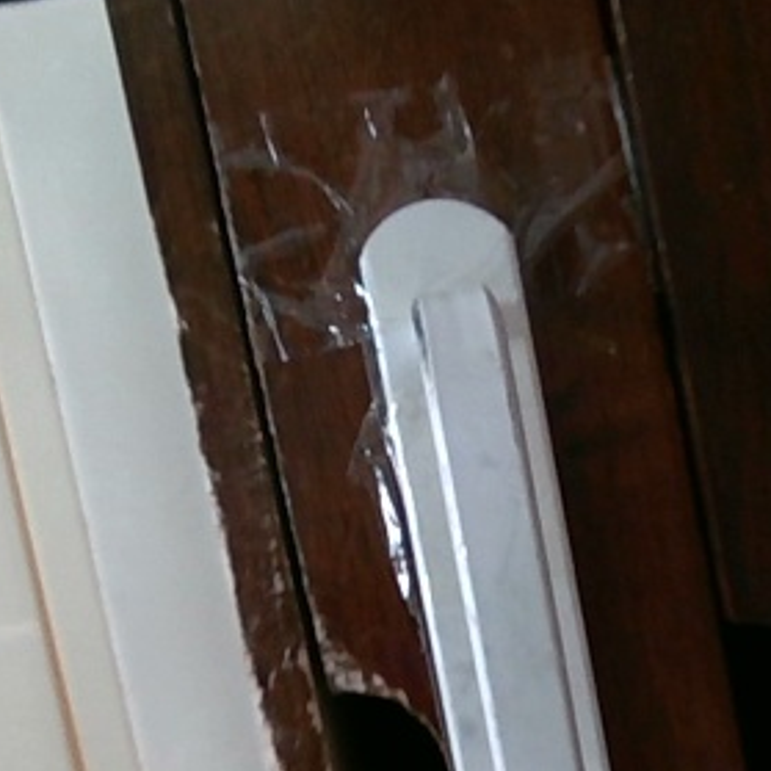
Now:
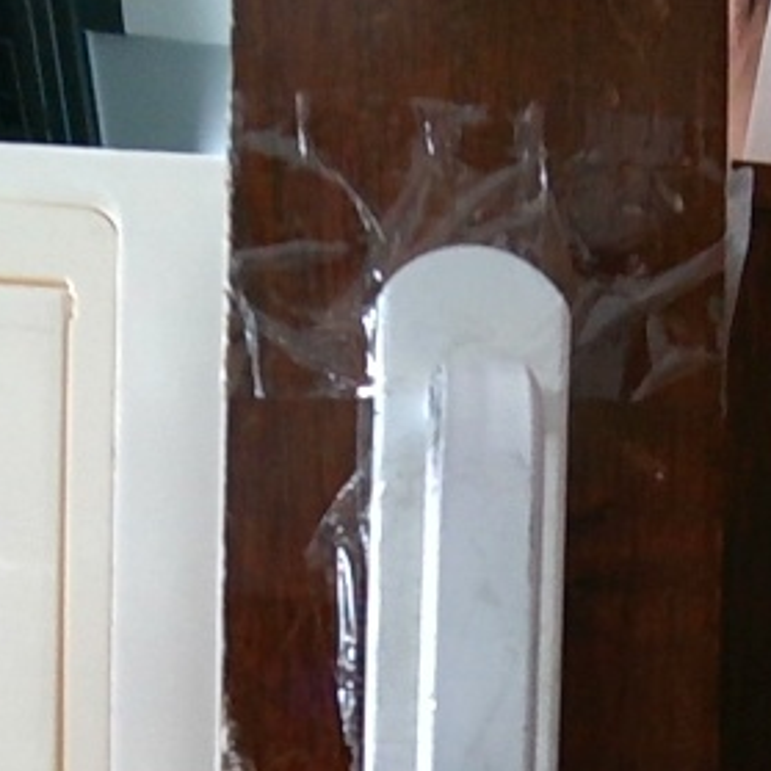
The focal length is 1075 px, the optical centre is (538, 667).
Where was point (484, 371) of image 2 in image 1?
moved
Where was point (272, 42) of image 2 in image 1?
moved
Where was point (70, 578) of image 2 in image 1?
[38, 542]
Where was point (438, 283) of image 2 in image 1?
moved
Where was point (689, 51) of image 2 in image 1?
moved
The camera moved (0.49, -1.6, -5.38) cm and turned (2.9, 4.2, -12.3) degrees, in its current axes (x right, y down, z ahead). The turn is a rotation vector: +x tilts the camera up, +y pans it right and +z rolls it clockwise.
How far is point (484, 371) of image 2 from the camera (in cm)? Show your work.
In image 1: it moved, so can't triangulate
Estimated depth: about 13.4 cm
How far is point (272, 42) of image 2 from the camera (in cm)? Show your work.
In image 1: it moved, so can't triangulate
Estimated depth: about 16.5 cm
